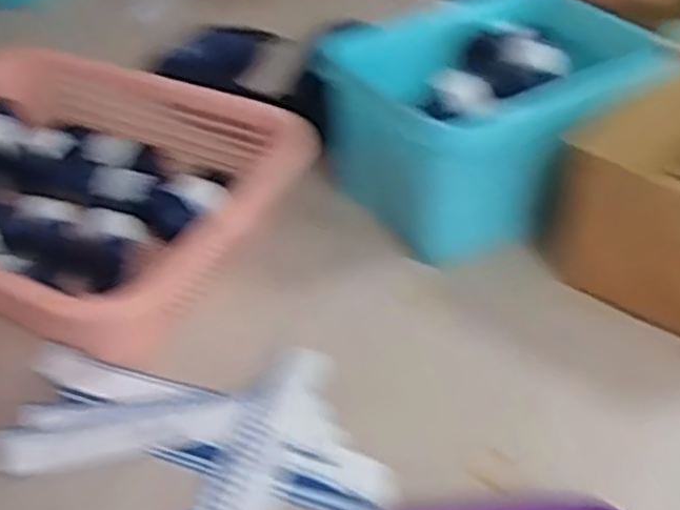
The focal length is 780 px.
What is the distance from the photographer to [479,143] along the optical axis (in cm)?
67.1

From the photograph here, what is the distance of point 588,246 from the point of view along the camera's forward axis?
2.301 feet

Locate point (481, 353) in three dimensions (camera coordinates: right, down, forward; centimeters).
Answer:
(11.5, 8.1, 64.4)

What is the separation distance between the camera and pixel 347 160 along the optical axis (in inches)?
30.35

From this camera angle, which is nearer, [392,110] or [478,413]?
[478,413]

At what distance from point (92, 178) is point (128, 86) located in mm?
102

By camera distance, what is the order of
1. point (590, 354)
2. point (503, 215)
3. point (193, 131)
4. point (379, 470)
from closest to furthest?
point (379, 470) → point (590, 354) → point (503, 215) → point (193, 131)

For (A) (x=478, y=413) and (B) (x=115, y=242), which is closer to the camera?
(A) (x=478, y=413)

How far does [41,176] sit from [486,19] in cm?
47.5

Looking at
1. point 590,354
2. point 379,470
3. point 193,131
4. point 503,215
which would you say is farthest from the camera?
point 193,131

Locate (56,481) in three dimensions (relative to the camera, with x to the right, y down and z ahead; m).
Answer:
(-0.204, 0.163, 0.545)

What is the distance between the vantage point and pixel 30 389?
23.25 inches

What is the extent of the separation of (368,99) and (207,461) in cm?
35.2

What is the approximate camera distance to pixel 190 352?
0.65 m

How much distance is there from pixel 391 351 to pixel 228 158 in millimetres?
273

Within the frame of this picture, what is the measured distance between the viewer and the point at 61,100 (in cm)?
79.5

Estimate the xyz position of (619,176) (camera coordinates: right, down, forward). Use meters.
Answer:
(0.226, -0.063, 0.658)

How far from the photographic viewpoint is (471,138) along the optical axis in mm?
669

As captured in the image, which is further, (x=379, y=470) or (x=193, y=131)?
(x=193, y=131)

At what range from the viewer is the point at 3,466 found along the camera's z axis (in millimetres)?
546

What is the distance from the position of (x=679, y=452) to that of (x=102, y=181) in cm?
55.4

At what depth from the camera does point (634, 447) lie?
0.58 meters

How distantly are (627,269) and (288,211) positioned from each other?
0.31m
